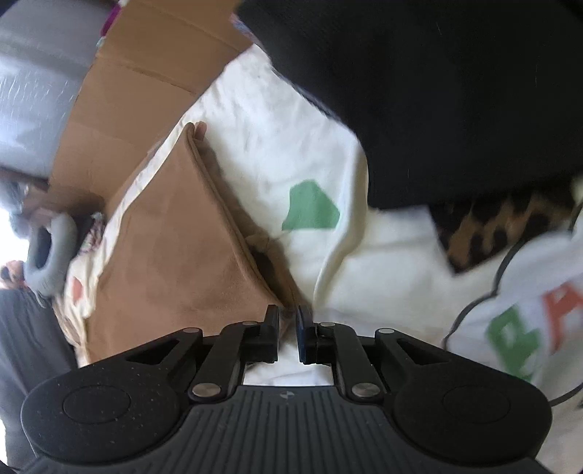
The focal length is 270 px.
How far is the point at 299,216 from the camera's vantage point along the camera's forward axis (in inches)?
8.36

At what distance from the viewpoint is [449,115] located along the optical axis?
11.6cm

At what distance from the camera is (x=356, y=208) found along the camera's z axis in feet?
0.584

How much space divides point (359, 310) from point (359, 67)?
5.94 inches

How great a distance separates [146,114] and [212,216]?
1.312ft

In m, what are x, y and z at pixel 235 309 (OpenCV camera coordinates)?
(-0.042, 0.040, 0.220)

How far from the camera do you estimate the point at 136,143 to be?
54.9 centimetres

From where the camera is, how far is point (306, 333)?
11.0 centimetres

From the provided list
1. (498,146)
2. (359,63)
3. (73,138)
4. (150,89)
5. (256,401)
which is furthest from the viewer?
(73,138)

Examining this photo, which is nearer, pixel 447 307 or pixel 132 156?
pixel 447 307

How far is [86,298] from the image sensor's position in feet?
2.048

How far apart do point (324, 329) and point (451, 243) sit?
0.089 metres

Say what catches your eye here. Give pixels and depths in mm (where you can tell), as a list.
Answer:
- bedsheet (273, 128): 252 mm
- white lettered garment (528, 317)
- black garment (437, 91)

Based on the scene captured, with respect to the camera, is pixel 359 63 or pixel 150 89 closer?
pixel 359 63

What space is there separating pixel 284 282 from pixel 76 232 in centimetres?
83.8

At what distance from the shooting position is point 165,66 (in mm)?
362

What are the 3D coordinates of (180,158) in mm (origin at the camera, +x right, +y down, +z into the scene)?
(-148, -139, 342)

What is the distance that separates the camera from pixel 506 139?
9.9 cm
